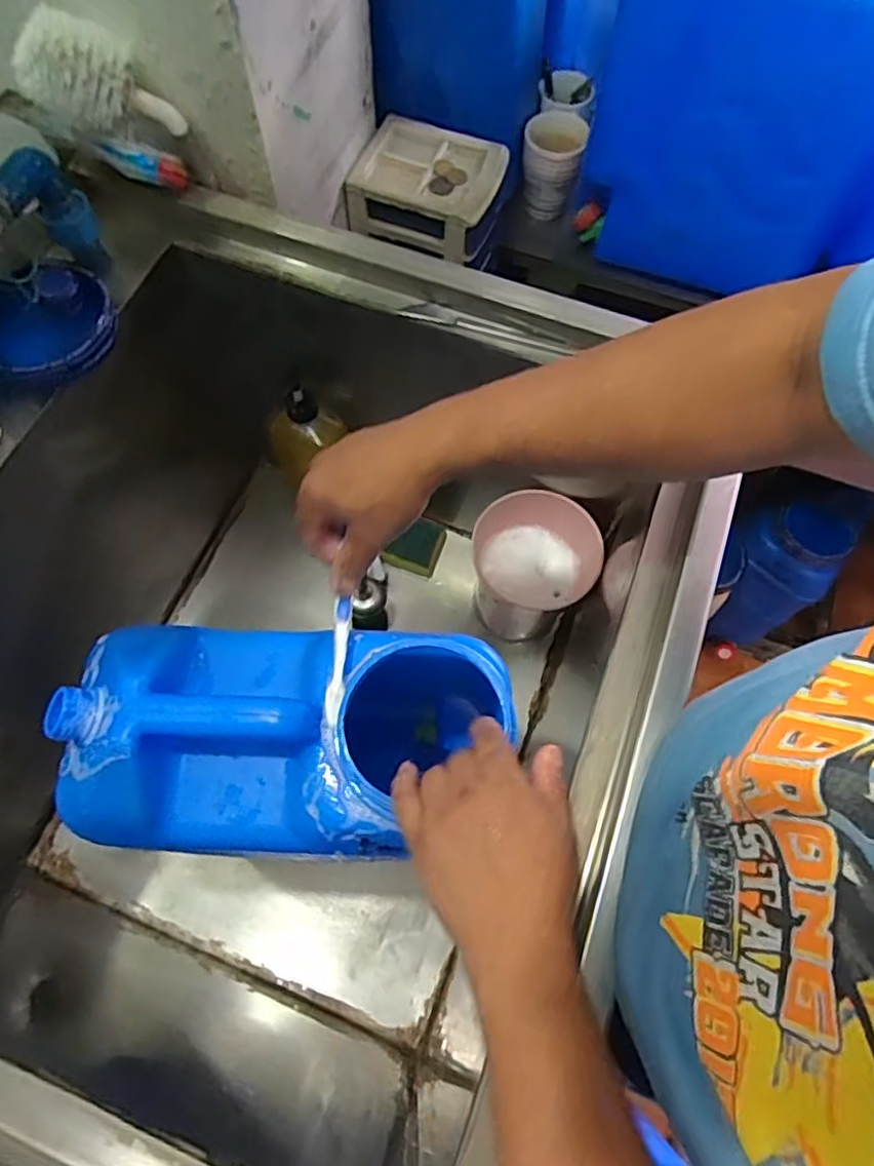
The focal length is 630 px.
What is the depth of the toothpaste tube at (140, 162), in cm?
55.8
